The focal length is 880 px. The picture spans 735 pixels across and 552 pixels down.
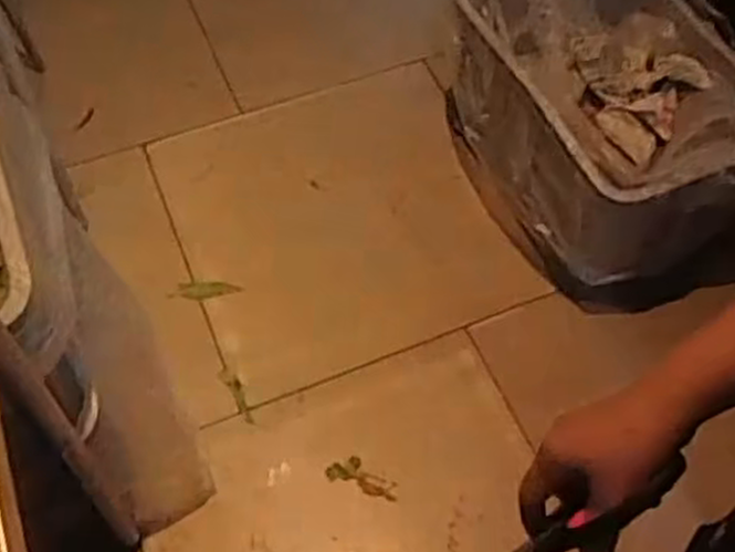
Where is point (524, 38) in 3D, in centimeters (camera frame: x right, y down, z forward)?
(28.3, -42.8, 156.6)

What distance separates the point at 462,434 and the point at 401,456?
10.3 cm

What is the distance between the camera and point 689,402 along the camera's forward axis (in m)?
0.506

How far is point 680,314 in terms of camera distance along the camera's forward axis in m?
1.526

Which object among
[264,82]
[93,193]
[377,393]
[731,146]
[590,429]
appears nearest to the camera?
[590,429]

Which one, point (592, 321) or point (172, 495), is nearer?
point (172, 495)

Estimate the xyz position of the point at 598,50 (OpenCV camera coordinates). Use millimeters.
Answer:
(384, -375, 1445)

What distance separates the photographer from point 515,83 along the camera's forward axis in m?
1.417

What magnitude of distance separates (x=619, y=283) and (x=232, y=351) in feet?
2.185

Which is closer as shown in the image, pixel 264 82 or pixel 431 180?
pixel 431 180

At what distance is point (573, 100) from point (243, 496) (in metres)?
0.814

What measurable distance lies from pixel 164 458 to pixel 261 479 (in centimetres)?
18.9

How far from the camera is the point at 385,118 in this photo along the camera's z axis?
1.761 m

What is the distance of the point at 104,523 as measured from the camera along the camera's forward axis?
123.7 cm

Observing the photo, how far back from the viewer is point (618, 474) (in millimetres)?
527

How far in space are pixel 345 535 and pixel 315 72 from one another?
1.233 m

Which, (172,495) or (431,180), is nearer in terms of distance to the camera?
(172,495)

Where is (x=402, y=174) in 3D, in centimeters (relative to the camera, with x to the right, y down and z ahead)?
(7.0, -20.2, 173.4)

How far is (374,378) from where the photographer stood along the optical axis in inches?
57.75

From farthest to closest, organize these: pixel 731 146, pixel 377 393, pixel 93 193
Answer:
pixel 93 193, pixel 377 393, pixel 731 146

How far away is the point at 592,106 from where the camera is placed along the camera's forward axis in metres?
1.414

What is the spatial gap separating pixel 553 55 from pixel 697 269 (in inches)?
17.53

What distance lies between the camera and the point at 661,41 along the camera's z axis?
1.429 meters
